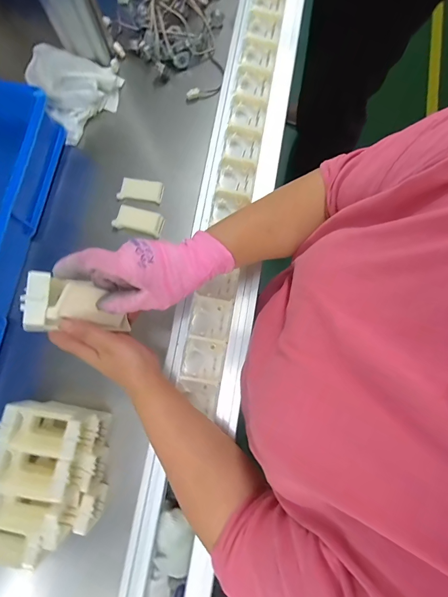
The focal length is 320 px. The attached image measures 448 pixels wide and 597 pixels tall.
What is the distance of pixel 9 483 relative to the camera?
427 millimetres

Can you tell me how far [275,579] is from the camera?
225 millimetres

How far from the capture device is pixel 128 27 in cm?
65.2

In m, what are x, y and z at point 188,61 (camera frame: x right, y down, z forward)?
(-0.071, -0.473, 0.643)

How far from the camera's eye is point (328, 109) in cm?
123.0

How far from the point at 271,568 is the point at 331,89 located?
1.373 metres

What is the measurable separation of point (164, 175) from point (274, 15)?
1.263 ft

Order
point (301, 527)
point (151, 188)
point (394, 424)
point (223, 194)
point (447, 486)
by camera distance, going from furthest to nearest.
point (151, 188)
point (223, 194)
point (301, 527)
point (394, 424)
point (447, 486)

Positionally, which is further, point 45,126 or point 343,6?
point 343,6

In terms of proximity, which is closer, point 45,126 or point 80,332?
point 80,332

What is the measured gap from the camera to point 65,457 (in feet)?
1.355

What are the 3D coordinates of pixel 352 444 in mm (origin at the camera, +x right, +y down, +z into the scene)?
(79, 90, 198)

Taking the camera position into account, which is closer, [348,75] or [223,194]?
[223,194]

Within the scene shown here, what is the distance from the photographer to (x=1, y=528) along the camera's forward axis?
0.442 meters

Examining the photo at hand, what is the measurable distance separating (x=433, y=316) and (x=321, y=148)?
4.616 feet

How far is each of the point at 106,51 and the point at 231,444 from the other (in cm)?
73.2

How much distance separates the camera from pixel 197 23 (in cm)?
68.0

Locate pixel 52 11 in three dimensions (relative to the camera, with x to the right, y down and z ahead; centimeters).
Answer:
(-29.4, -49.3, 55.2)

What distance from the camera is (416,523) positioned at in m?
0.158

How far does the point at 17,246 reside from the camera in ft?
1.740

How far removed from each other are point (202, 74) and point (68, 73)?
0.254 metres

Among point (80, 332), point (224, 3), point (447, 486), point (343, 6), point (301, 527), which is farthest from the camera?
point (343, 6)

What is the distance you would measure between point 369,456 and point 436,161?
187 millimetres
